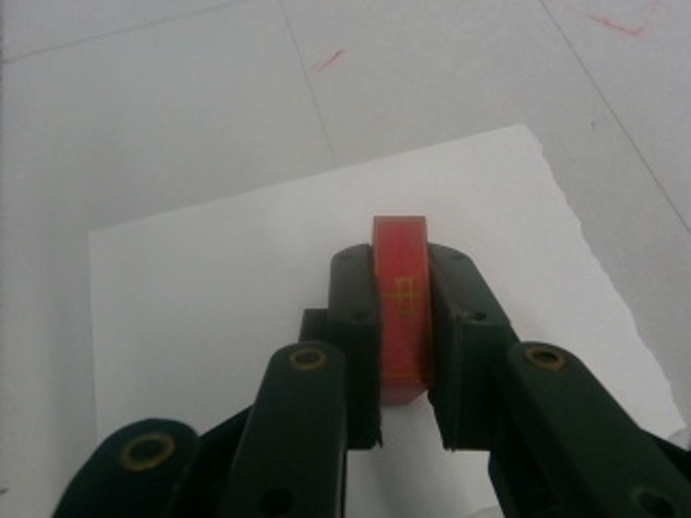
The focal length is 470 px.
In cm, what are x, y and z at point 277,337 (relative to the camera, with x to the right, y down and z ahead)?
(-1.9, 2.2, 13.0)

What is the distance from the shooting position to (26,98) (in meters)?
0.169

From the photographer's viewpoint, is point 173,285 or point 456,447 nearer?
point 456,447

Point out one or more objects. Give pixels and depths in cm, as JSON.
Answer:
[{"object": "white paper sheet", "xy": [212, 268], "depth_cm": 13.9}, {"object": "narrow red block", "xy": [400, 253], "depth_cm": 9.5}]

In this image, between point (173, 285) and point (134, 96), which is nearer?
point (173, 285)

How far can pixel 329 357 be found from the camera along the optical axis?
0.236 feet

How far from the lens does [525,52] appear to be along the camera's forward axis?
0.162m

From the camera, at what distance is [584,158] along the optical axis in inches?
5.69

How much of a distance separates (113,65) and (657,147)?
18.8cm

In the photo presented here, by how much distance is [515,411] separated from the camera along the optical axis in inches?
2.54

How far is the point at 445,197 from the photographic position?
0.143 m

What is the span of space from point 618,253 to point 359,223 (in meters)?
0.075

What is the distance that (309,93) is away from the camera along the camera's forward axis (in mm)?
162

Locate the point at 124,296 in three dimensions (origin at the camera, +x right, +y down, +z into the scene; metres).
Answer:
(-0.064, 0.011, 0.138)

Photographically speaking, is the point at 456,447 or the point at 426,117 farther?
the point at 426,117

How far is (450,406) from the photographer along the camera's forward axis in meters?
0.077

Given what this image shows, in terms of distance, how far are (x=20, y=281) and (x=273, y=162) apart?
0.275 ft

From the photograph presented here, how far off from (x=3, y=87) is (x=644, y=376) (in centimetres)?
22.8
